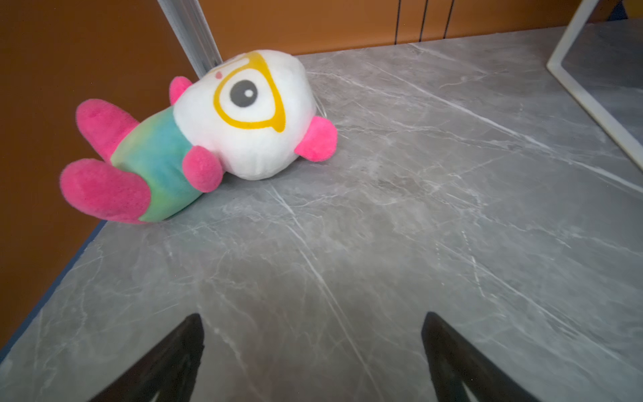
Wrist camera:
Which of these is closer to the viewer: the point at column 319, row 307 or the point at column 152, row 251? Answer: The point at column 319, row 307
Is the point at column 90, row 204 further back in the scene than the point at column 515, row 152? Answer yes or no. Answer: No
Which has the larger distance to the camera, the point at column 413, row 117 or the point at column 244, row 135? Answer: The point at column 413, row 117
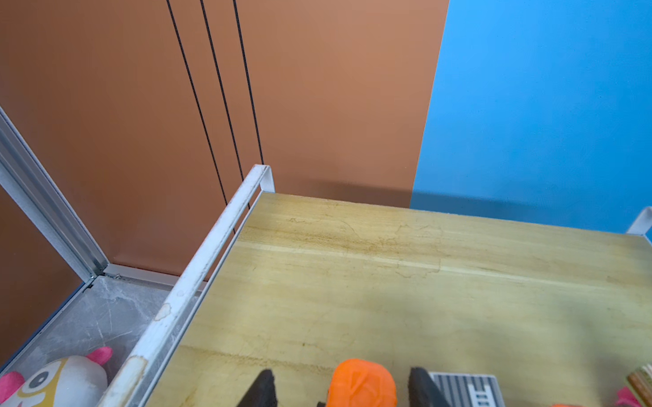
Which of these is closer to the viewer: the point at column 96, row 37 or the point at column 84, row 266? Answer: The point at column 96, row 37
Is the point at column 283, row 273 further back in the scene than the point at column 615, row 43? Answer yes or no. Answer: No
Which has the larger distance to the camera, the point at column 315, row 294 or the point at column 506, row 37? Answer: The point at column 506, row 37
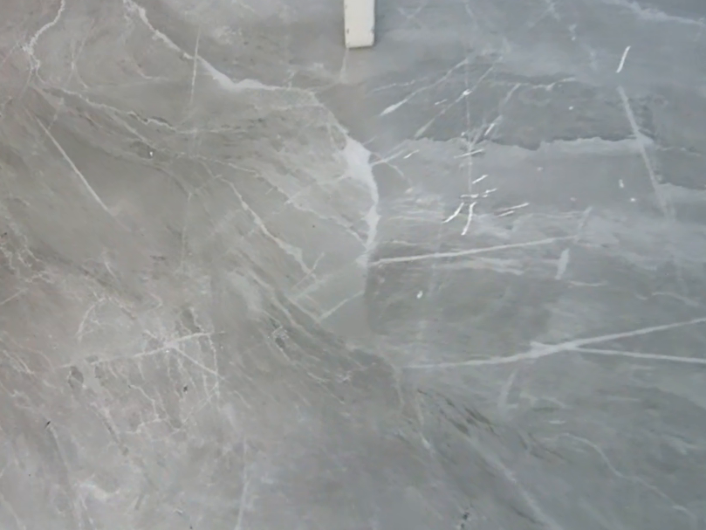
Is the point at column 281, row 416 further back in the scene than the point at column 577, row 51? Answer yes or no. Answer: No
